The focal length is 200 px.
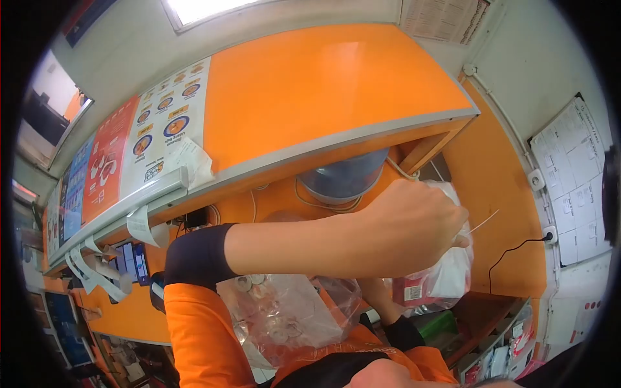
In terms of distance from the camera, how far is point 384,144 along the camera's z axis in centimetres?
29.5

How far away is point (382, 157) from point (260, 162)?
0.233 m

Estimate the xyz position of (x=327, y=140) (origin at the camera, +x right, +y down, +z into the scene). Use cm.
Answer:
(1.6, -7.1, 24.8)

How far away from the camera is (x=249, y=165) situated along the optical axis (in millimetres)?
242

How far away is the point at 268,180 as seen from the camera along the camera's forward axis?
0.941ft

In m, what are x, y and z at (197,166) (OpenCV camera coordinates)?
(-0.160, -0.039, 0.236)

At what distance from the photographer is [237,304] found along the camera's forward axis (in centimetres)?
28.8

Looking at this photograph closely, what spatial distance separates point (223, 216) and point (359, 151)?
18.75 inches

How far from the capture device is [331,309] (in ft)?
0.936

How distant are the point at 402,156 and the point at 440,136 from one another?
0.274m

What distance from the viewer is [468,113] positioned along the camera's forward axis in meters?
0.271

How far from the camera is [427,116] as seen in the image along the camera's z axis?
25.9cm

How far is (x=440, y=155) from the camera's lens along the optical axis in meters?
1.044

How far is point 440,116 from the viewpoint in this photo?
0.264 m

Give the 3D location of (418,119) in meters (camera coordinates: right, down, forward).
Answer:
(0.158, -0.117, 0.258)
